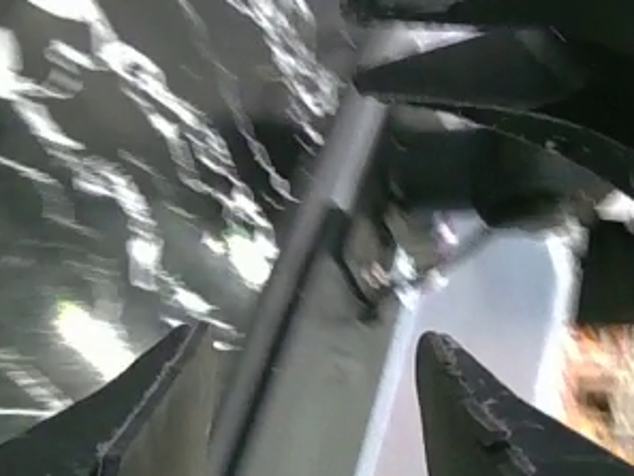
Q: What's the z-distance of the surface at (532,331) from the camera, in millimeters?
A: approx. 907 millimeters
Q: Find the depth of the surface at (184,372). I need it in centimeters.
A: approx. 12.4 centimeters
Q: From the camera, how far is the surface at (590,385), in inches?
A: approx. 135.9 inches
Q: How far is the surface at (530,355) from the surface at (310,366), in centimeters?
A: approx. 48.9 centimeters
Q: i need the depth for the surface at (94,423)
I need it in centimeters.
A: approx. 9.6 centimeters
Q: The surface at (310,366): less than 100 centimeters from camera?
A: yes
